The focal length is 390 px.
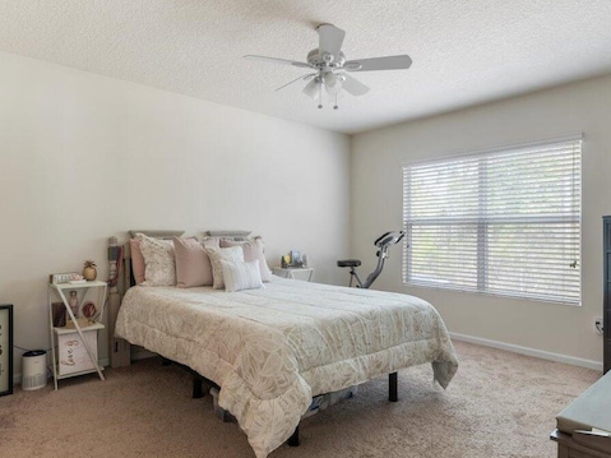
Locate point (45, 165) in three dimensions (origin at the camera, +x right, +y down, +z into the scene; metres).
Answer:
(-2.15, -0.53, 3.20)

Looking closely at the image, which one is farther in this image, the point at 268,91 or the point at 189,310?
the point at 268,91

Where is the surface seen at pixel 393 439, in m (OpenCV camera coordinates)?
(0.50, 1.20, 2.23)

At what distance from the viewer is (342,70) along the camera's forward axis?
2.77m

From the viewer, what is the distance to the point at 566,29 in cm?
272

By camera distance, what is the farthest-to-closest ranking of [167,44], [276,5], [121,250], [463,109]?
[463,109], [121,250], [167,44], [276,5]

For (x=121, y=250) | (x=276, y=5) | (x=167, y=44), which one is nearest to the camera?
(x=276, y=5)

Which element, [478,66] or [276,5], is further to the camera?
[478,66]

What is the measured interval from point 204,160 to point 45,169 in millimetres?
1468

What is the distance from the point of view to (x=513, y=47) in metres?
2.98

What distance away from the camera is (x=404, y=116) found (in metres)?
4.77

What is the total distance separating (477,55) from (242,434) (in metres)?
3.21

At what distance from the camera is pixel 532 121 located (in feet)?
12.9

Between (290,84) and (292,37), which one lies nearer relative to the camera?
(292,37)

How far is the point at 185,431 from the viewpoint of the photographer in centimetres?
230

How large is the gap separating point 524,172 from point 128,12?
12.3ft

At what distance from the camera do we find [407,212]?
5.03 metres

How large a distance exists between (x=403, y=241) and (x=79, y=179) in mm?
3681

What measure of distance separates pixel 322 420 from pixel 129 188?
8.67 feet

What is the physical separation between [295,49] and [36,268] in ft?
8.91

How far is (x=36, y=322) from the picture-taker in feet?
10.4

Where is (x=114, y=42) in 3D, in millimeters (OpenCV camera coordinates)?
(-1424, -1384, 2892)

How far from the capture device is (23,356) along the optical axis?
292cm
